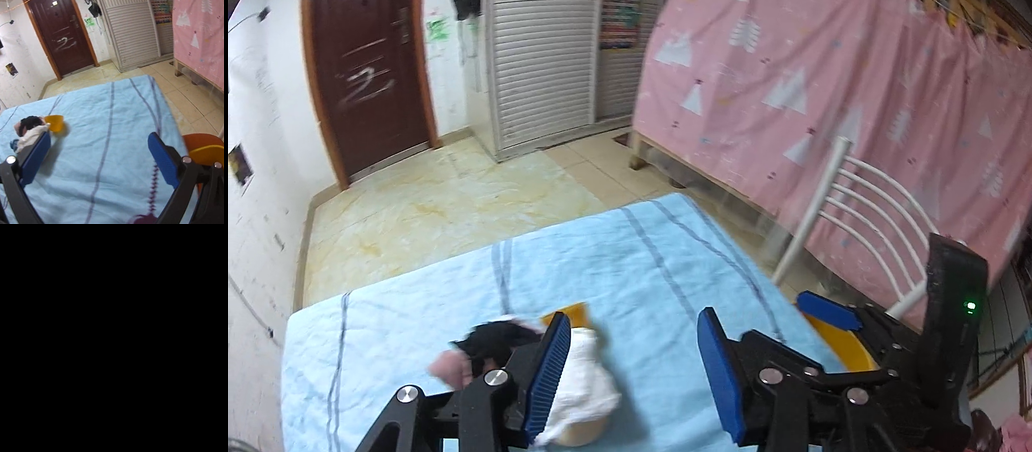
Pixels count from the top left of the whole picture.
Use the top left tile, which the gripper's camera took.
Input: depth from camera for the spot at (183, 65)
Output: roughly 130.3 centimetres
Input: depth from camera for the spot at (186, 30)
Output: roughly 97.9 centimetres
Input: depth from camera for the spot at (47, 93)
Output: roughly 213.2 centimetres
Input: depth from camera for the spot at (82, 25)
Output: roughly 184.5 centimetres
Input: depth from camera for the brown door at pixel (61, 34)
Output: roughly 189.7 centimetres
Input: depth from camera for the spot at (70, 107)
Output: roughly 29.9 centimetres
